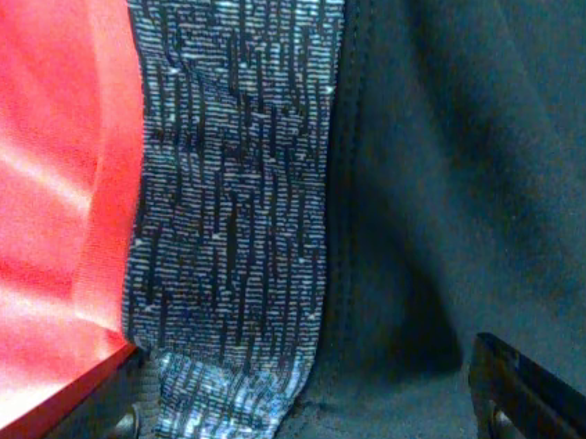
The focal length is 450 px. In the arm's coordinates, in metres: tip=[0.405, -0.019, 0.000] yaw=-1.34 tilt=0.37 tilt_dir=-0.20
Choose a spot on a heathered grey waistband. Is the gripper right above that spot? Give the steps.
Heathered grey waistband: pixel (241, 158)
Spot straight below the gripper: (308, 347)
Gap right in the image ≈ -0.014 m
Gap up in the image ≈ 0.042 m
Image right, in the arm's axes = (cos(yaw), sin(yaw)) = (cos(-1.34), sin(-1.34)) = (0.229, -0.973)
Image up, in the arm's axes = (-sin(yaw), cos(yaw)) = (0.973, 0.229)
Move = gap right × image right + gap up × image up = -0.014 × (0.229, -0.973) + 0.042 × (0.973, 0.229) = (0.038, 0.023) m
New position = tip + move = (0.405, -0.019) + (0.038, 0.023) = (0.443, 0.004) m
Length of the move = √(0.038² + 0.023²) = 0.044 m
Lined up (within 0.02 m)? 0.044 ≥ 0.02, so no
